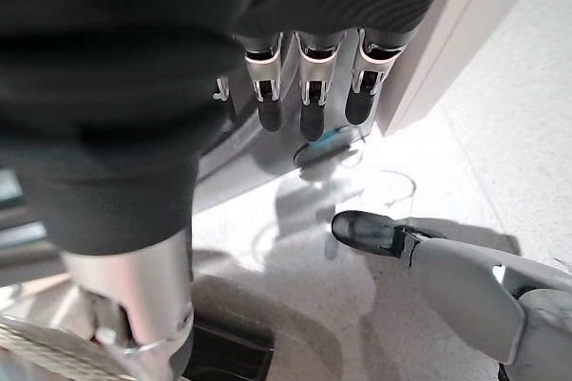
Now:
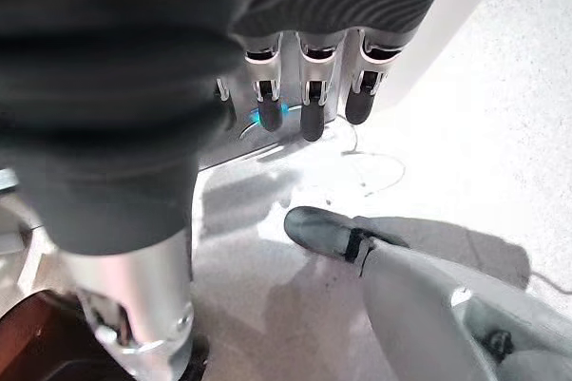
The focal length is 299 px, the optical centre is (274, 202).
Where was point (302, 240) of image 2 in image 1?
[349, 240]
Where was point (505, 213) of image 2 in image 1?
[534, 203]
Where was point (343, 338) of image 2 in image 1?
[393, 324]
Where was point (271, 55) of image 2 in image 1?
on the gripper
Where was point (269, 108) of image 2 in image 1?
on the gripper
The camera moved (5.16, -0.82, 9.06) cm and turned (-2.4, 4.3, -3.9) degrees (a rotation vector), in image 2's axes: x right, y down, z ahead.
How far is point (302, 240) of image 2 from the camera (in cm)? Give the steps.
In image 1: (349, 240)
Lens distortion: small
With the camera's turn undone = (349, 240) rotated by (2.4, -4.3, 3.9) degrees = (323, 231)
Disparity in x = 323 - 302 = 21 px
Pixels from centre = 323 - 274 = 49 px
Depth = (focal length * move right - pixels from centre * move ahead) / disparity = (299 * 5.16 - 49 * 9.06) / 21 = (1542.84 - 443.94) / 21 = 1098.9 / 21 = 52.3 cm
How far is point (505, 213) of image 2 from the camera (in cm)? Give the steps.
In image 1: (534, 203)
Lens distortion: small
With the camera's turn undone = (534, 203) rotated by (2.4, -4.3, 3.9) degrees = (497, 207)
Disparity in x = 497 - 505 = -8 px, too small to triangulate
Depth by eye: about 50.5 cm
